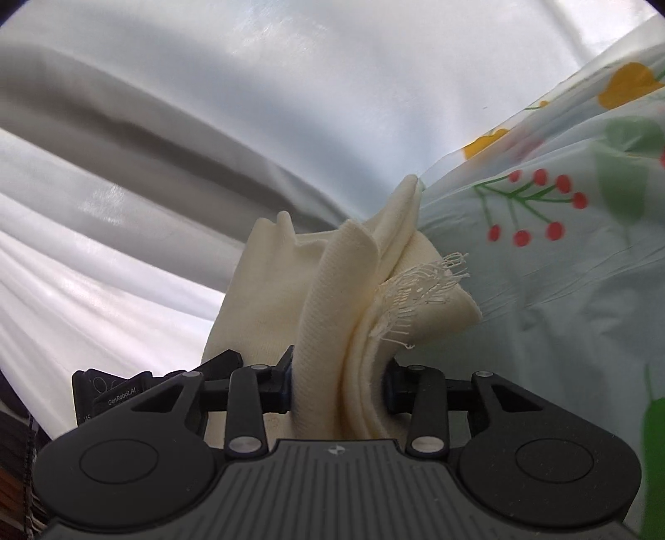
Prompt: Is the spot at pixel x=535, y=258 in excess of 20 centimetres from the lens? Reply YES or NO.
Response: NO

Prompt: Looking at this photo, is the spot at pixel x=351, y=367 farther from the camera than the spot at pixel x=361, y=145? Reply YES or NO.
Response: NO

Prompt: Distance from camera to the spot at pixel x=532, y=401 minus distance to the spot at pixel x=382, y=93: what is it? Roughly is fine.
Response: Roughly -19 centimetres

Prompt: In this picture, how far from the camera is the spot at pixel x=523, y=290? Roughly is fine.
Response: Roughly 15 centimetres

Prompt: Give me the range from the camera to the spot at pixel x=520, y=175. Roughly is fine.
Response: Roughly 17 centimetres

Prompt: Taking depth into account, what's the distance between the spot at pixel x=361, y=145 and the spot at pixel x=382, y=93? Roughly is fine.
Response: Roughly 7 centimetres

